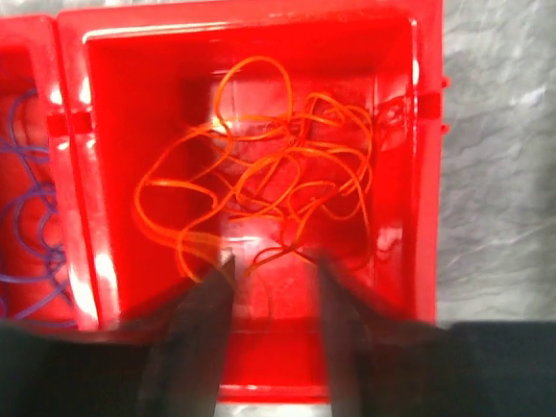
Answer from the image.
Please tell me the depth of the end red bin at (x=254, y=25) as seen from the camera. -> ~11.4 cm.
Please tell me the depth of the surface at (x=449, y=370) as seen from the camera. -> ~3.4 cm.
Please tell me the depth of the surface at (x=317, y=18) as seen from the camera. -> ~11.2 cm.
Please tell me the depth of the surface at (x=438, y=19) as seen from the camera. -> ~10.9 cm.
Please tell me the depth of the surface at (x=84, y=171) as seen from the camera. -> ~12.8 cm.
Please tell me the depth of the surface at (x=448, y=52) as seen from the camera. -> ~18.0 cm.
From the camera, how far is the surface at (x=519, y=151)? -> ~18.6 cm.
